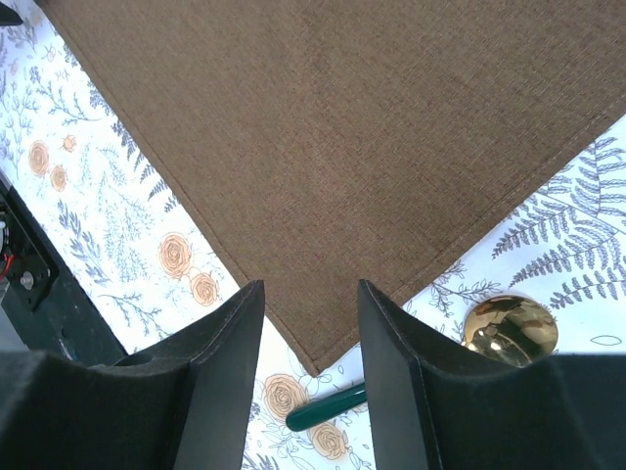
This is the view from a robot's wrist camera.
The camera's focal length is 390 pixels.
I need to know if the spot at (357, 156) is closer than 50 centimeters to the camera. Yes
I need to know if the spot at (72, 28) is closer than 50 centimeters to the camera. Yes
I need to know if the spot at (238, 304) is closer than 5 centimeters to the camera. No
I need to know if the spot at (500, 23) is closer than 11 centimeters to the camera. No
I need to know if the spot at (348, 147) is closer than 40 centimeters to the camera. Yes
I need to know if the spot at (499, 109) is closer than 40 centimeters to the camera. Yes
